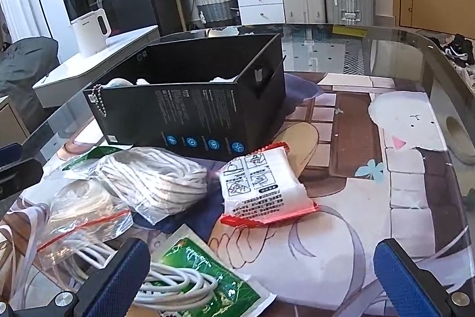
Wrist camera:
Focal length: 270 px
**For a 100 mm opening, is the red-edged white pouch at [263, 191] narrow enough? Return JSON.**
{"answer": true}

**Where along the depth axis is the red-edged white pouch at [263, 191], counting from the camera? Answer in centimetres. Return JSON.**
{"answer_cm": 17.0}

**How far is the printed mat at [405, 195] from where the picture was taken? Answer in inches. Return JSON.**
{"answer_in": 7.2}

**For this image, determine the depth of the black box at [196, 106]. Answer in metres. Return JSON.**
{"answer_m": 0.200}

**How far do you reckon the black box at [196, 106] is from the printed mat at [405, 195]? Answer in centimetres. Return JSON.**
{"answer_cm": 17.1}

